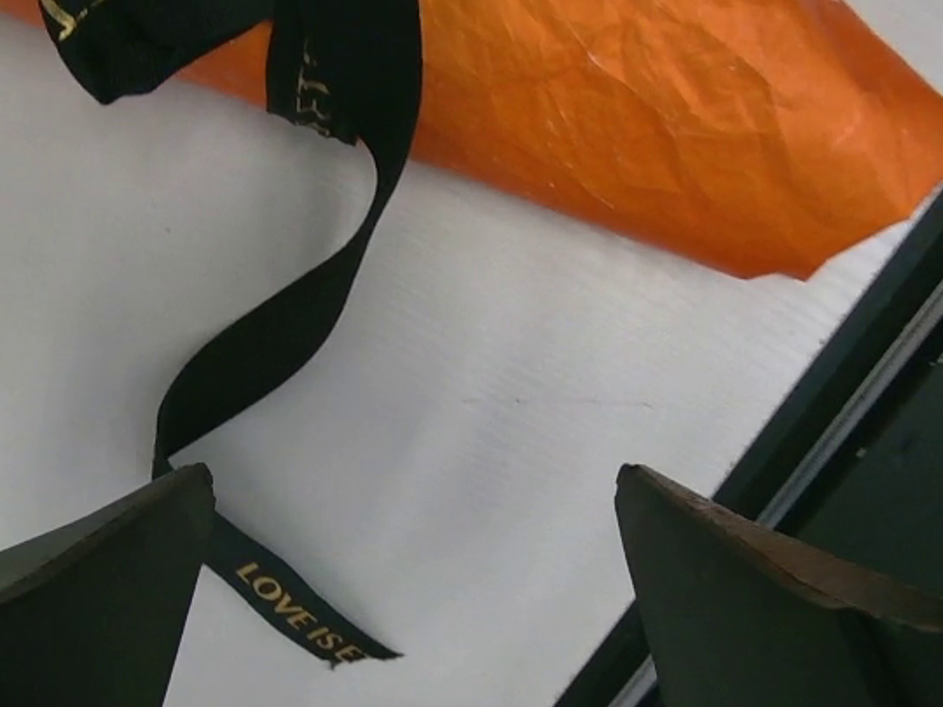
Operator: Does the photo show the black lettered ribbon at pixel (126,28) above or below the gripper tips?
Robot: Above
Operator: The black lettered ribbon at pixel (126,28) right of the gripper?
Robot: No
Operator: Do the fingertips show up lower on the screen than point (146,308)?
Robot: Yes
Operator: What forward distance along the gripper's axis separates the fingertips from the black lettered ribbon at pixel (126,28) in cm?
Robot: 5.5 cm
